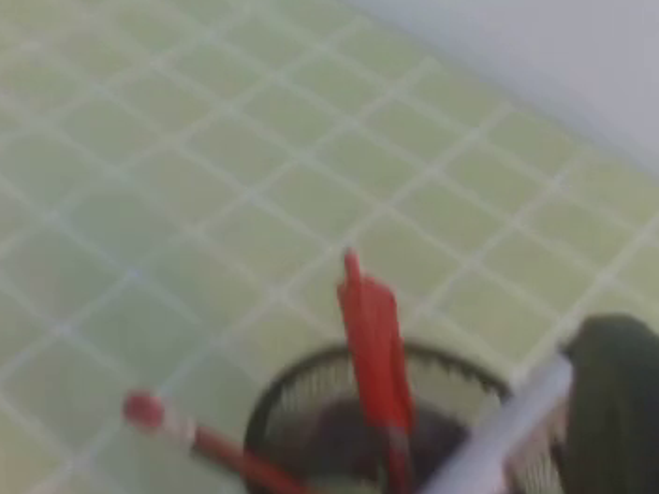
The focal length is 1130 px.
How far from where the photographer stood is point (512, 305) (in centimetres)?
50.1

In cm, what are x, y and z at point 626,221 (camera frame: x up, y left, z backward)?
(1.3, -14.2, -55.7)

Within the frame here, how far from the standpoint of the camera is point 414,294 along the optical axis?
494 mm

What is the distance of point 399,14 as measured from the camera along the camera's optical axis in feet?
2.07

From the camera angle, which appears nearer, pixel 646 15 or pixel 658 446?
pixel 658 446

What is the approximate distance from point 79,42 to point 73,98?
0.05 m

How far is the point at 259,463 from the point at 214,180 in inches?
9.05

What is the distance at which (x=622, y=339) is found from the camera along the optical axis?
11.2 cm

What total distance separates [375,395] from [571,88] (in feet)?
1.03

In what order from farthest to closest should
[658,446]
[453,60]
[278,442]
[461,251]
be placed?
[453,60] → [461,251] → [278,442] → [658,446]

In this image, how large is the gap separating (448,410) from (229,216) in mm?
197

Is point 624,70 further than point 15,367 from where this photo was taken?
Yes

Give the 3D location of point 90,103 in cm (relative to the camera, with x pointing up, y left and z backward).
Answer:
(6.9, 11.5, -54.0)

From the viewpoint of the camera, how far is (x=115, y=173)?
50.9 cm

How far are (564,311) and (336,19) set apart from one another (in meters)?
0.22

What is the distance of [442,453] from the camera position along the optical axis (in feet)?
1.07

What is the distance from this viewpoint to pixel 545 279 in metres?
0.52

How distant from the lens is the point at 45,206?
0.49 m

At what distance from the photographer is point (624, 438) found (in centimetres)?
9.2

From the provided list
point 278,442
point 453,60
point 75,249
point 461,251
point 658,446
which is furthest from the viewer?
point 453,60

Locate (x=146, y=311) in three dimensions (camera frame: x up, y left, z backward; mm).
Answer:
(-26, 74, -457)

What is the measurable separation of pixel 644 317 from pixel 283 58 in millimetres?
225

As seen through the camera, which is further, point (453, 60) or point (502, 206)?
point (453, 60)
